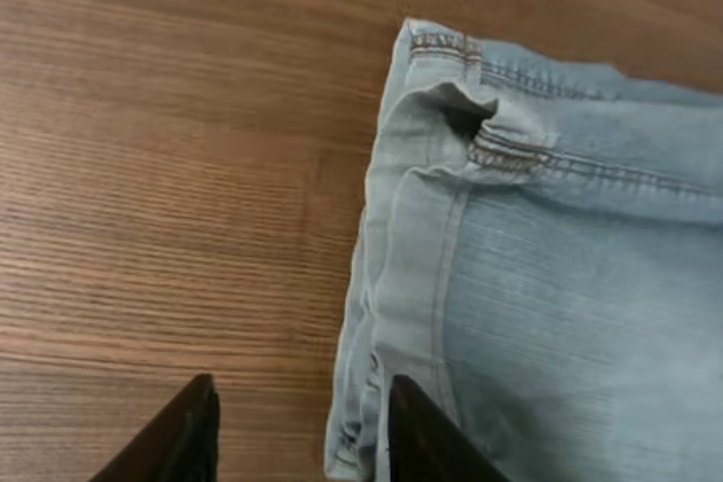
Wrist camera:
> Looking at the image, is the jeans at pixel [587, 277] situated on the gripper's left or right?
Right.
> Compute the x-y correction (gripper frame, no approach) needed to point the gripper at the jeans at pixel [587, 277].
12.9 centimeters right and 5.9 centimeters down.
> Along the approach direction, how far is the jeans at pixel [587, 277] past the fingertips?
Roughly 13.3 centimeters.
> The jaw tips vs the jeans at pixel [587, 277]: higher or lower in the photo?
Lower.
